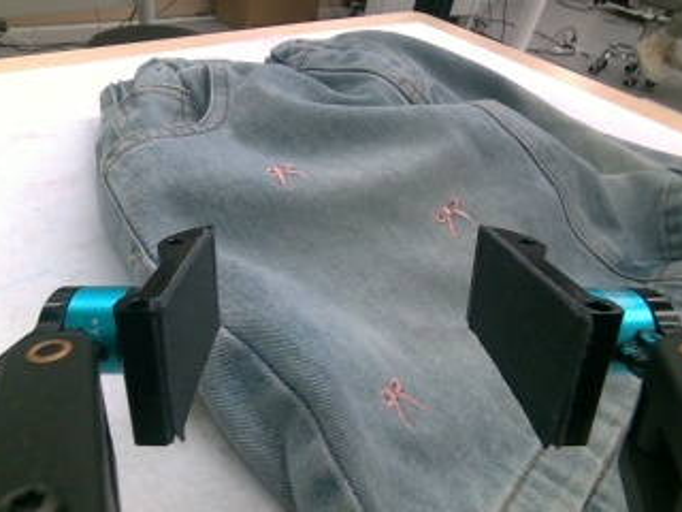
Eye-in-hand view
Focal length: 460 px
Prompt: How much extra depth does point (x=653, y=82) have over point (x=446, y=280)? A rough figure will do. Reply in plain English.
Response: By about 98 inches.

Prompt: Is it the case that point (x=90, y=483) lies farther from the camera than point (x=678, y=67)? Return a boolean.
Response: false

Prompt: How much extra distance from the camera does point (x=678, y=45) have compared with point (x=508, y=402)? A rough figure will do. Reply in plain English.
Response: My estimate is 97 inches.

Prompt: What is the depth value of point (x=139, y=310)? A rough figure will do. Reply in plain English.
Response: The camera is 3 inches from point (x=139, y=310).

